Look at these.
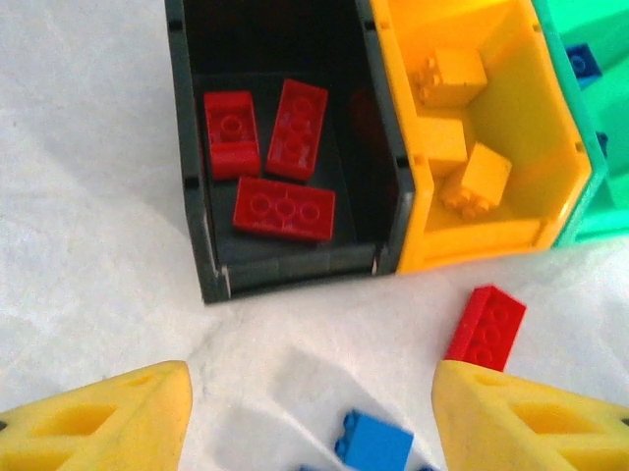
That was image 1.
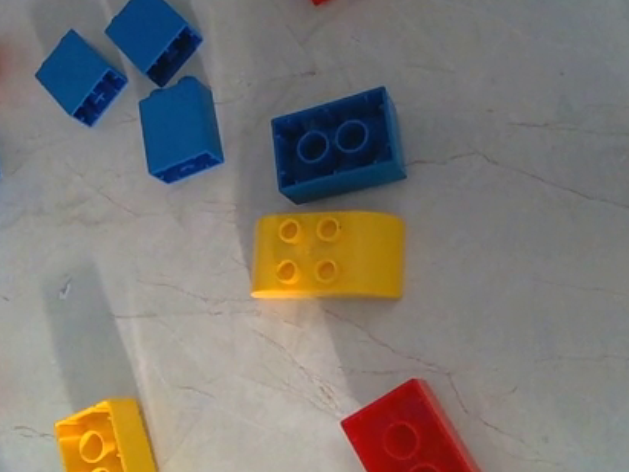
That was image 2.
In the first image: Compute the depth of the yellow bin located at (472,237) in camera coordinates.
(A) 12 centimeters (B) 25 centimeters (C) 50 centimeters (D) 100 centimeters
B
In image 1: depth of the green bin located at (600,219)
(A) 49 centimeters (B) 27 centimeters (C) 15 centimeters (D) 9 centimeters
B
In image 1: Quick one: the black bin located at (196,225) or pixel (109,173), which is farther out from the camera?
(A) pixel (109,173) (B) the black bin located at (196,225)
A
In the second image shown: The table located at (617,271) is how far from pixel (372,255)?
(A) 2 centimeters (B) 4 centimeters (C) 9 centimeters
C
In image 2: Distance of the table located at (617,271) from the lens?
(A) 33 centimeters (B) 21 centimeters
B
